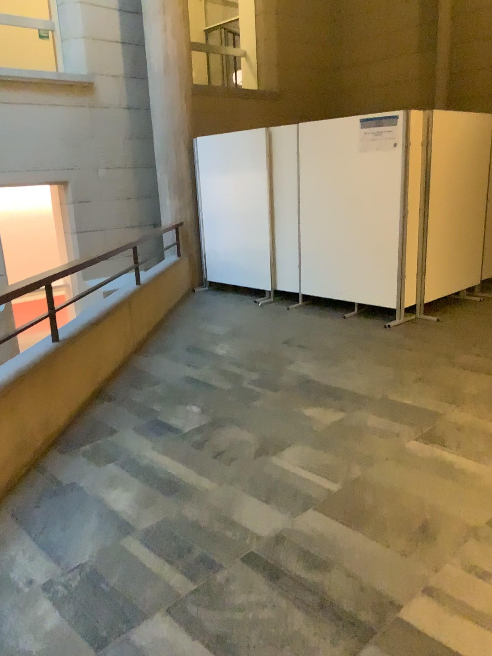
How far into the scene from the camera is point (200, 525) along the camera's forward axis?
7.75ft

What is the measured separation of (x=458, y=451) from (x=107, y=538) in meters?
1.80

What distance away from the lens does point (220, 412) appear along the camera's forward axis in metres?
3.49

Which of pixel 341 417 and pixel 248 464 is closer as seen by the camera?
pixel 248 464

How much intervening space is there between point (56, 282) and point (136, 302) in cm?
147

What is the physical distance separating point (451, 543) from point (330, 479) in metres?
0.65

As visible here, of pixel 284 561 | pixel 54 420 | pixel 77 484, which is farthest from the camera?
pixel 54 420

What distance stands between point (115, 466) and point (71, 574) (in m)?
0.81

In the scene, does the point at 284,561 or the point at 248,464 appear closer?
the point at 284,561

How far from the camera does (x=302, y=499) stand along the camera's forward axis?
8.23ft

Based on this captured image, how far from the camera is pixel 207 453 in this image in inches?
117

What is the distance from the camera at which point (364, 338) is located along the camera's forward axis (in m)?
4.82

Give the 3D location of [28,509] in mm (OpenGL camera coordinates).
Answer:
(-1002, -874, -2516)

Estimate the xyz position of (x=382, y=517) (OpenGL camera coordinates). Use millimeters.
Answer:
(588, -846, -2338)

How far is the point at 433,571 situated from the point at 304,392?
180cm

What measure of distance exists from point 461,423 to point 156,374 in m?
2.21

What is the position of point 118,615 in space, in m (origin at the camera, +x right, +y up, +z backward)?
(-0.44, -1.02, -1.89)

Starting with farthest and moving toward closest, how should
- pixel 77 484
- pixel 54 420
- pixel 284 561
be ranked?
1. pixel 54 420
2. pixel 77 484
3. pixel 284 561

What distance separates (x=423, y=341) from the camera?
4.69 meters

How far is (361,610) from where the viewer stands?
1853 millimetres

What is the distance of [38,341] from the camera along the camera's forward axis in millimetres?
3223

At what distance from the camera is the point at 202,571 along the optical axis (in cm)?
207
